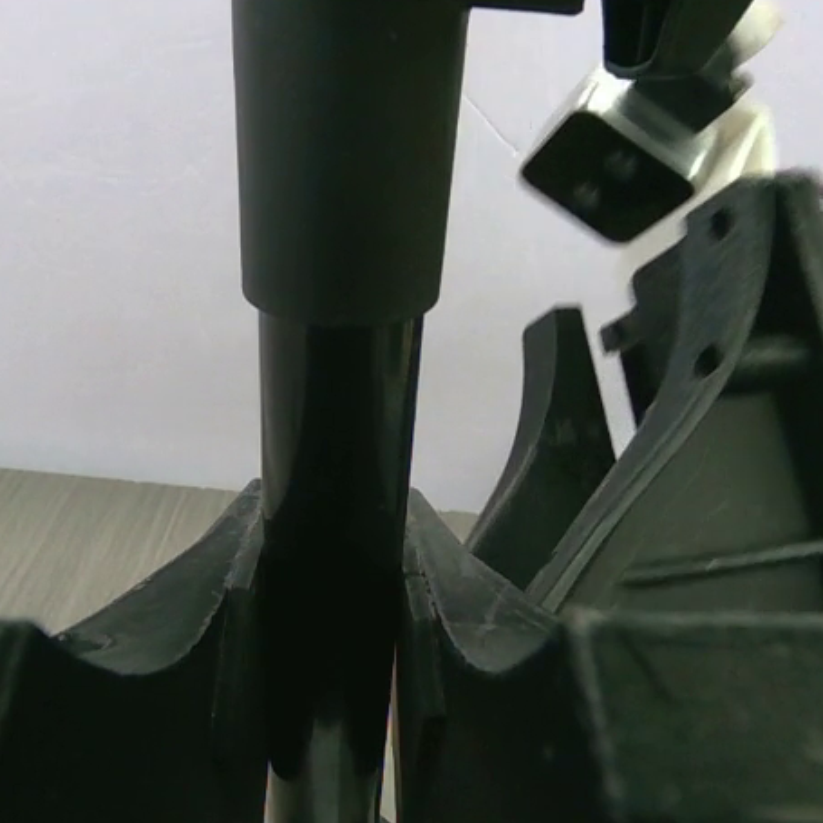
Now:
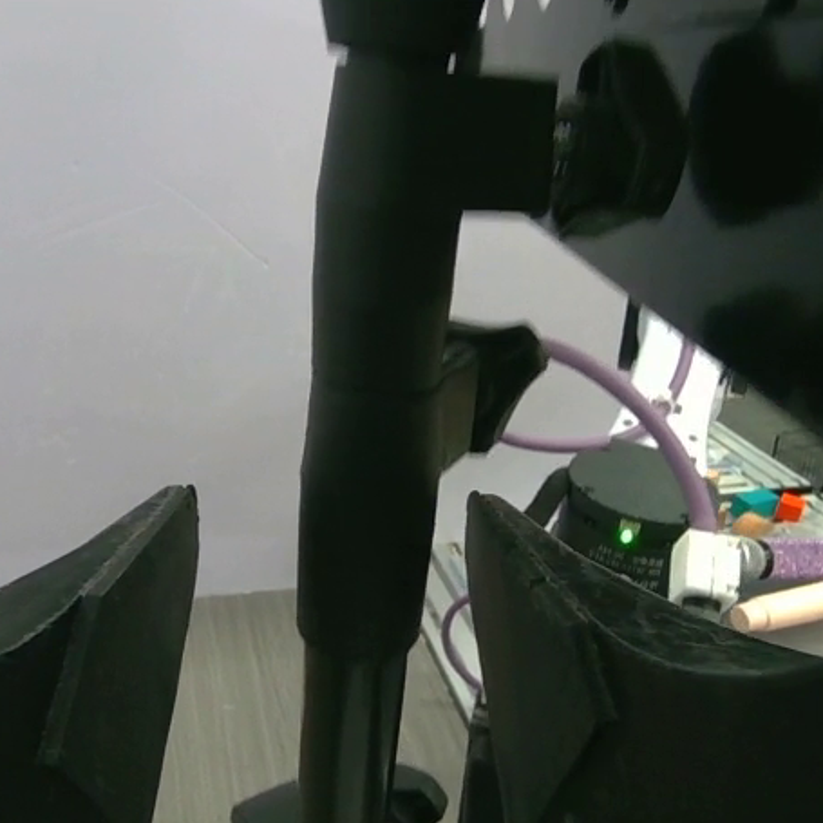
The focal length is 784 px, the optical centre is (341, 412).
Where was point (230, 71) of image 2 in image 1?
out of view
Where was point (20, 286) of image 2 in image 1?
hidden
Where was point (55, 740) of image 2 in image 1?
on the gripper
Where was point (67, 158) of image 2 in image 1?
hidden
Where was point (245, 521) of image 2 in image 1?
[454, 437]
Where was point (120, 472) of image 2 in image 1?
hidden
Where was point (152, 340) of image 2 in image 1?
hidden
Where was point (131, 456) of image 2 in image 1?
hidden
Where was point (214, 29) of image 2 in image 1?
out of view
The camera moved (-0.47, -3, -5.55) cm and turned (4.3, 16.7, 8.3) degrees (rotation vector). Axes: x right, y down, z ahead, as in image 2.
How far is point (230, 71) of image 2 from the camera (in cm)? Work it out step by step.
Match in image 1: out of view, so can't triangulate
Depth ≈ 59.1 cm
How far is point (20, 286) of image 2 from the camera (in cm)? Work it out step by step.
Match in image 1: hidden, so can't triangulate
Depth ≈ 61.4 cm
